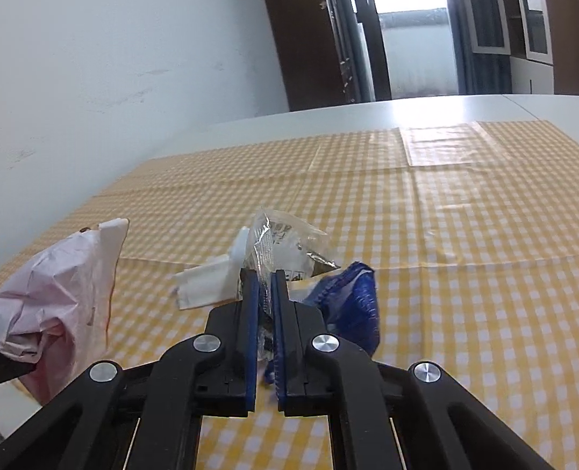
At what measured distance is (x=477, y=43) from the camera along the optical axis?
2.294m

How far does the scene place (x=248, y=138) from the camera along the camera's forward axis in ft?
2.929

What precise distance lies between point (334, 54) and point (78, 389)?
7.866ft

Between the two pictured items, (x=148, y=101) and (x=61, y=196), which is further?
(x=148, y=101)

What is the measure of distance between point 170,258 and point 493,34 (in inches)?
125.45

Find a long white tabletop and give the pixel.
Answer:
(560,118)

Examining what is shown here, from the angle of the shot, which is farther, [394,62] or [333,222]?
[394,62]

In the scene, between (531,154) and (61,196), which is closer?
(531,154)

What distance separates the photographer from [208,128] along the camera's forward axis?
114.4 cm

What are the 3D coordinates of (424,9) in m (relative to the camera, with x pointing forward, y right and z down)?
(2.535, 1.422, -2.197)

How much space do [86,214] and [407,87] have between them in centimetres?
330.6

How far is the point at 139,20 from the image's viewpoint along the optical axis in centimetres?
91.1

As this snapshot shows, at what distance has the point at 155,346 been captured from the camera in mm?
298

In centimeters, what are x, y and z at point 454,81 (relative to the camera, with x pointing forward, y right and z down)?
(284.7, 175.0, -153.1)

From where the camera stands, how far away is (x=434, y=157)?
547 millimetres

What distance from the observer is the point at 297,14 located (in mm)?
1949

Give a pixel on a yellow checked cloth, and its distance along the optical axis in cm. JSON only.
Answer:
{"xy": [480, 237], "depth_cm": 33.9}

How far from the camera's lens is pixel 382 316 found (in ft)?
0.933

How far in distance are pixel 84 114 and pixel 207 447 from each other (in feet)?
2.976
